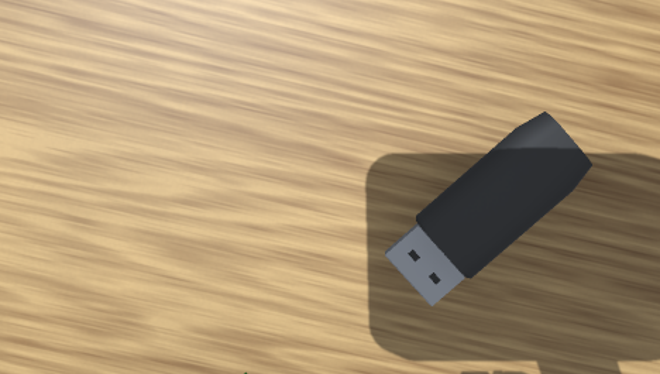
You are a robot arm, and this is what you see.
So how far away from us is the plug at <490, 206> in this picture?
approx. 6.4 inches

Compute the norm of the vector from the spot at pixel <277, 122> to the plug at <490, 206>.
approx. 1.8 inches

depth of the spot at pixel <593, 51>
approx. 6.6 inches

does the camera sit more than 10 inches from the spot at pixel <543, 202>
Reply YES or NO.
NO

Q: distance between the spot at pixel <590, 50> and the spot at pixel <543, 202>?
approx. 1.3 inches

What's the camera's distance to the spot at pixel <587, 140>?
approx. 6.7 inches

